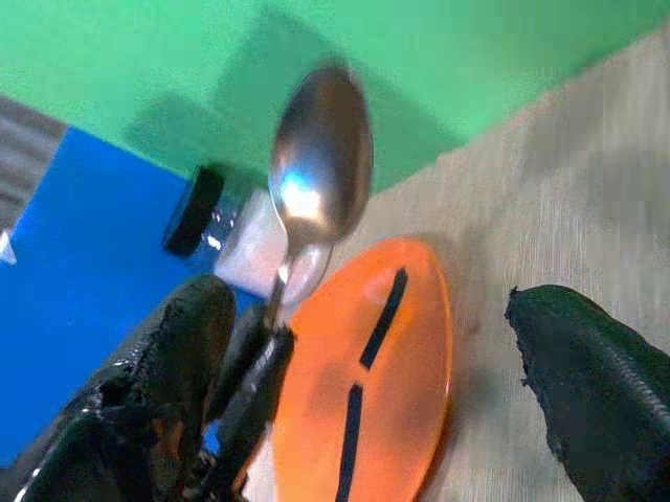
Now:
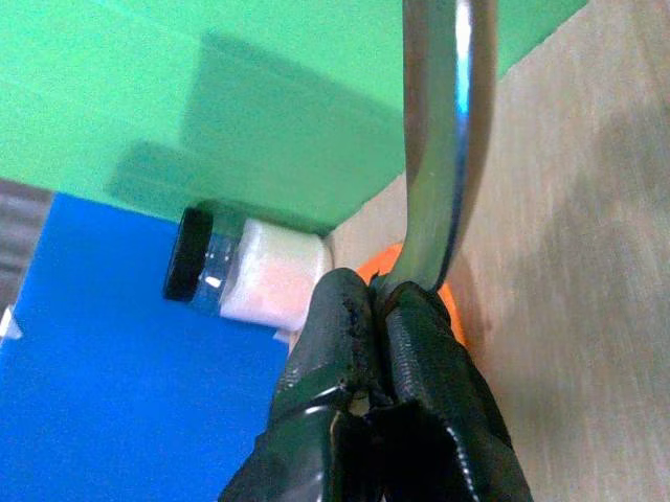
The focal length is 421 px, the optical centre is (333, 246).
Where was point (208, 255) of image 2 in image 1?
[214, 216]
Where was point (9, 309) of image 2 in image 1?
[7, 234]
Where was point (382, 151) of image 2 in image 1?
[402, 148]
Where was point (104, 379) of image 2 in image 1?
[90, 317]
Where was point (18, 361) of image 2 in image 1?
[9, 285]
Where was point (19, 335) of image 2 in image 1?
[13, 260]
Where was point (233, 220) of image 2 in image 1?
[243, 187]
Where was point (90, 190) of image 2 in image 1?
[105, 131]
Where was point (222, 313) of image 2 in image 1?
[215, 274]
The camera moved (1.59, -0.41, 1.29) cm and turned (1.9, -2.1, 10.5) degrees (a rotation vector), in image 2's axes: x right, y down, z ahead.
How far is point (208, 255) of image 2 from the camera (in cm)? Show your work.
Match in image 1: (214, 216)
Lens distortion: small
Without the rotation = (214, 216) rotated by (-1.9, 2.1, -10.5) degrees = (228, 251)
Parallax in x = 228 − 208 = 20 px
Pixels from centre = 228 − 333 = -105 px
Depth = (focal length × move right − pixels from centre × move ahead) / parallax = (421 × 1.59 − (-105) × 1.29) / 20 = (669.39 − (-135.45)) / 20 = 804.84 / 20 = 40.2 cm
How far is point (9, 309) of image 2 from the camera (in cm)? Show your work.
Match in image 1: (7, 234)
Lens distortion: small
Without the rotation = (7, 234) rotated by (-1.9, 2.1, -10.5) degrees = (35, 305)
Parallax in x = 35 − 9 = 26 px
Pixels from centre = 35 − 333 = -298 px
Depth = (focal length × move right − pixels from centre × move ahead) / parallax = (421 × 1.59 − (-298) × 1.29) / 26 = (669.39 − (-384.42)) / 26 = 1053.81 / 26 = 40.5 cm
